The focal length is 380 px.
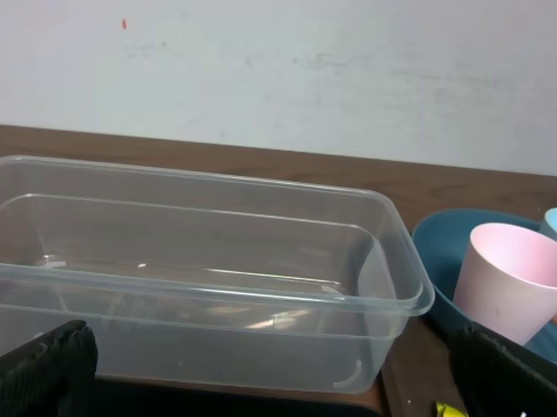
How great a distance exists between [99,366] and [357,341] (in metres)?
0.17

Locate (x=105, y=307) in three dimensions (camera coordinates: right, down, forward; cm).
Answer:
(-9.6, 5.5, 20.5)

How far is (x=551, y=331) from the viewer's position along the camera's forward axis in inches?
12.31

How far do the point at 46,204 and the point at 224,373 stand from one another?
0.661 feet

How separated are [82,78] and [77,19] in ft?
0.26

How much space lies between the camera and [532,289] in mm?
247

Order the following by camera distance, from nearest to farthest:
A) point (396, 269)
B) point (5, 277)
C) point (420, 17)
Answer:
point (5, 277) → point (396, 269) → point (420, 17)

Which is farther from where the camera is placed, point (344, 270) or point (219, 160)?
point (219, 160)

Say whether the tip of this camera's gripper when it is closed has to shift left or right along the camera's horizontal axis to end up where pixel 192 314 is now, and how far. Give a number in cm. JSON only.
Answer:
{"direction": "left", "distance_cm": 4.6}

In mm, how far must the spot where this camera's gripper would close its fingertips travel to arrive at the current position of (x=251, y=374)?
169

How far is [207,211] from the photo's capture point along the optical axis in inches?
12.39

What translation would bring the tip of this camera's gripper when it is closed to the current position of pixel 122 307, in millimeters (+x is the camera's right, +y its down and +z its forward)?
(-83, 21, 110)

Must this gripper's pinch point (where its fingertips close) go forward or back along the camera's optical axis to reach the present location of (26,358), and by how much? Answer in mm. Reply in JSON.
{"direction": "back", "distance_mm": 25}

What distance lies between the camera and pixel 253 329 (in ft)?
0.71

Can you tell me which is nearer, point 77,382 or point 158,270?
point 77,382

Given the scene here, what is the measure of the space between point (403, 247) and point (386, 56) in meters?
0.38

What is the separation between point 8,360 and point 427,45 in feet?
1.95

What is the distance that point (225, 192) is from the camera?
0.31 metres

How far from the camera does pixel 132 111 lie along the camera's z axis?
1.888 ft

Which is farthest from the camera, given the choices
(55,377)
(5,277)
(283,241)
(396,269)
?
(283,241)

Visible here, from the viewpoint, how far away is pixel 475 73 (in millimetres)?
556

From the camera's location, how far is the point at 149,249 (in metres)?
0.34

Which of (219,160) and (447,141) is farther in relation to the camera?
(447,141)

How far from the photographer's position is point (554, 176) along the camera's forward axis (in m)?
0.64

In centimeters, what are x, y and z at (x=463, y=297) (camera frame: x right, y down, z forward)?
(14.4, 6.9, 29.4)

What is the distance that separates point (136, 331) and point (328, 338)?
114 millimetres

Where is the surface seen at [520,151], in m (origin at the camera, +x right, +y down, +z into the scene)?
(0.398, -0.095, 0.622)
